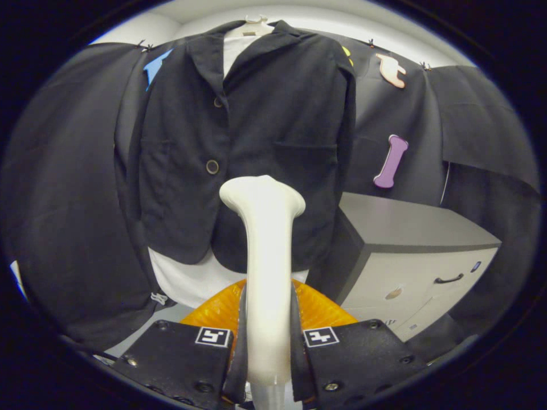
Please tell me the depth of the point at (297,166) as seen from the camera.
0.263 metres
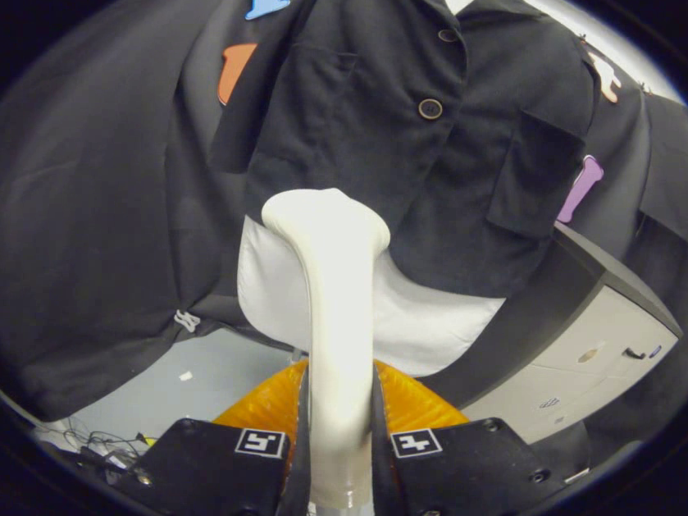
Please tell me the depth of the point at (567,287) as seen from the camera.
0.214 metres
